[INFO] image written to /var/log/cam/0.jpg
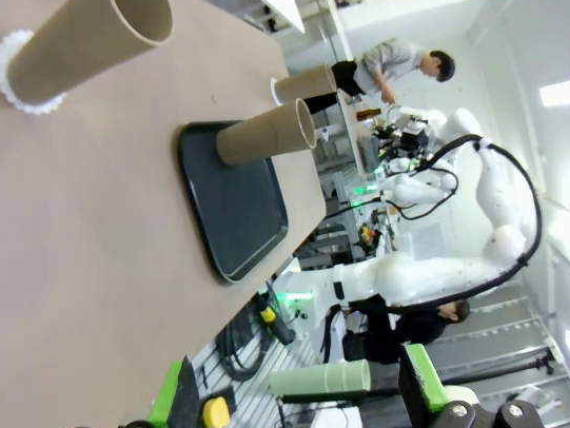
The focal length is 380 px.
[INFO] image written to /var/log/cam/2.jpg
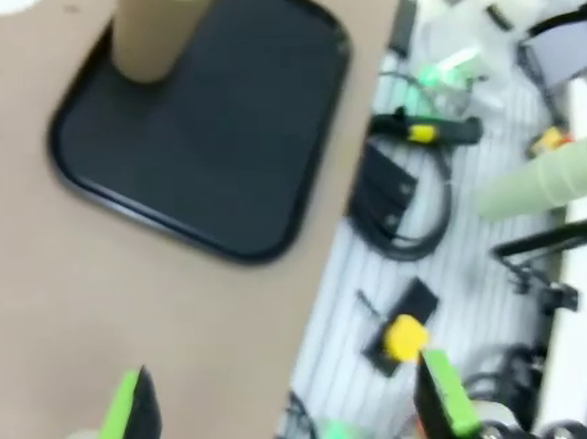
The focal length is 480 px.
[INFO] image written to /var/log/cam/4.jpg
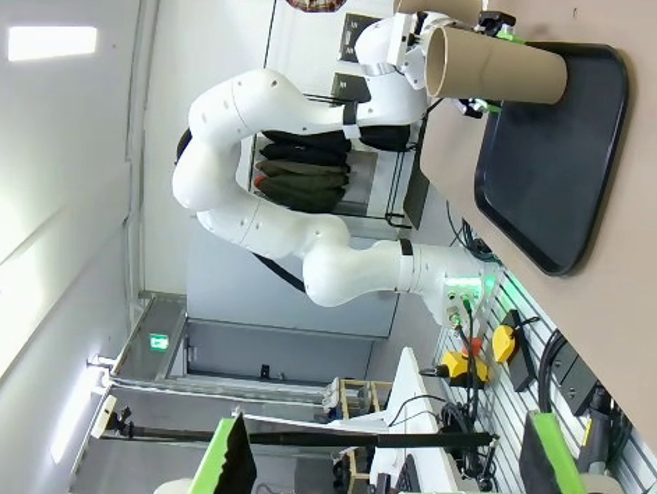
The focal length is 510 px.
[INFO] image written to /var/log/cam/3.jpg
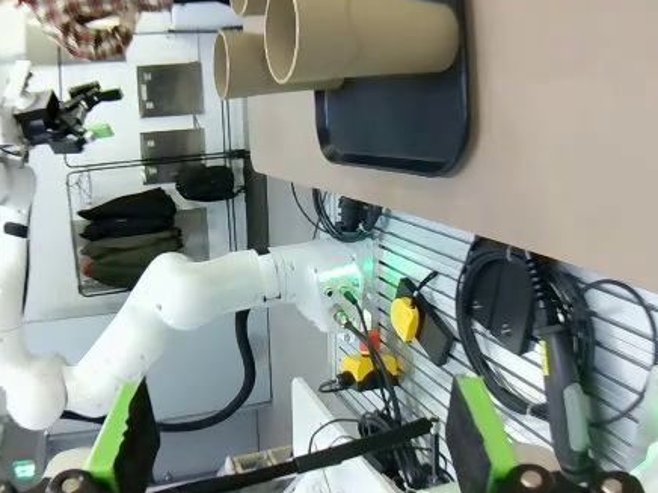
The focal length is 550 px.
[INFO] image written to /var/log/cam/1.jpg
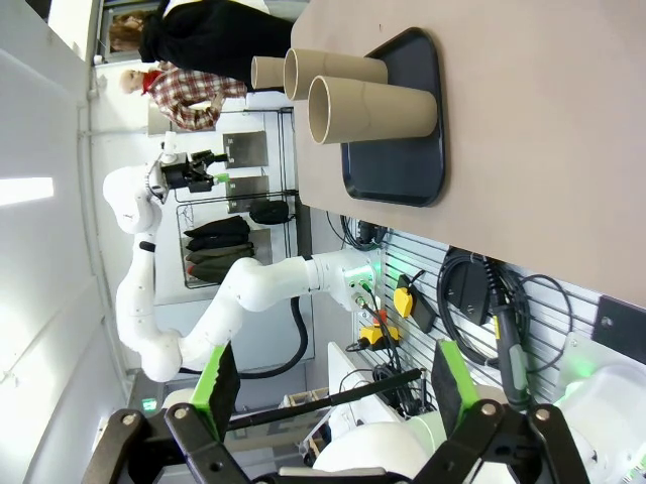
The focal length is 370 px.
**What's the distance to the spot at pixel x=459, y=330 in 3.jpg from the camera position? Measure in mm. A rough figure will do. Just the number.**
737

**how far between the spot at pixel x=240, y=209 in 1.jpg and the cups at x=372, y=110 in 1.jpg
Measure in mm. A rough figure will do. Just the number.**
3926

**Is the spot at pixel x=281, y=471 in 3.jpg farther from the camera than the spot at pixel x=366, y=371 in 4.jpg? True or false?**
False

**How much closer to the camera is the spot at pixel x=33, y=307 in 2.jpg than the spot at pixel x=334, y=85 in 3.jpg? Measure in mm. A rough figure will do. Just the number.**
306

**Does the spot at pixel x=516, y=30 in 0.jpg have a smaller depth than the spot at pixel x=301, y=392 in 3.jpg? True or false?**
False

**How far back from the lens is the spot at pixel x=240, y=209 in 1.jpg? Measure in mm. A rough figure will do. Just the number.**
4181

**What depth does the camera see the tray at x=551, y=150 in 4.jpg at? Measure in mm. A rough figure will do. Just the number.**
567

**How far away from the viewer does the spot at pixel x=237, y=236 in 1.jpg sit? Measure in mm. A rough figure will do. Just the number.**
3949

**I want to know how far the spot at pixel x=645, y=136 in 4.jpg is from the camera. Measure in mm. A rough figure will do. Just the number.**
392

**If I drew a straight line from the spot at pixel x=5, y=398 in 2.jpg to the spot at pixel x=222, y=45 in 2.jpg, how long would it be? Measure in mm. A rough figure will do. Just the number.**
418

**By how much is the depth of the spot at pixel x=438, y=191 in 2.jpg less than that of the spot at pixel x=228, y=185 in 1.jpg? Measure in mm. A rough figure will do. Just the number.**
3331

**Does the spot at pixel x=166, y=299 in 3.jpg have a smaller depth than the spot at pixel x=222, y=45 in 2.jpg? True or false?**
False

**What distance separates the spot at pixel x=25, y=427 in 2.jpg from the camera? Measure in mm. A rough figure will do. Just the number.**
347

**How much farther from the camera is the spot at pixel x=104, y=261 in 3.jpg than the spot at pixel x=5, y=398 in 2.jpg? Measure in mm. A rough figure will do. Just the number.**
3402

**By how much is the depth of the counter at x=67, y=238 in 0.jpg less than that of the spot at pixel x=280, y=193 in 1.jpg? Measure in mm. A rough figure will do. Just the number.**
4001

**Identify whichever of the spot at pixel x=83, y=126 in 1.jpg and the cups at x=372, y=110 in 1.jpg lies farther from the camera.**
spot at pixel x=83, y=126 in 1.jpg

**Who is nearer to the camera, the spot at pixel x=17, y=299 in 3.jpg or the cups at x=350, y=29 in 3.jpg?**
cups at x=350, y=29 in 3.jpg

